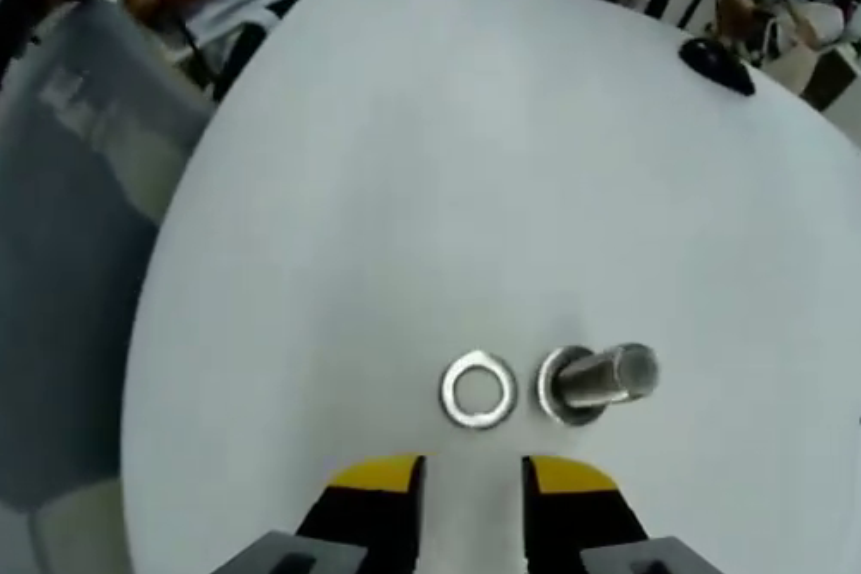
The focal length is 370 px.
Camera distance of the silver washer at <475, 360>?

163 millimetres

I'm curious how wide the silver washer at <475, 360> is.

34 millimetres

